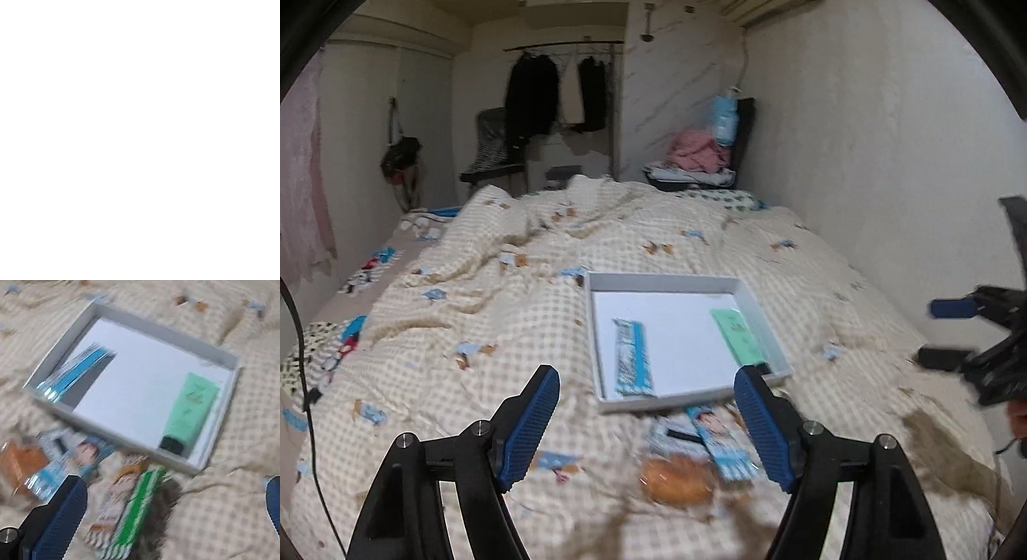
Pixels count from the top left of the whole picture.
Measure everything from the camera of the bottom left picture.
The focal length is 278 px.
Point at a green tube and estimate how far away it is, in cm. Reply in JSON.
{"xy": [194, 404], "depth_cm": 39.4}
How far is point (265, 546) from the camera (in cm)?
26.5
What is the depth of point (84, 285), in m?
0.56
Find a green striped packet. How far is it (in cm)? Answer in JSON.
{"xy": [137, 513], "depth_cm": 27.9}
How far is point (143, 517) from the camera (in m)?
0.27
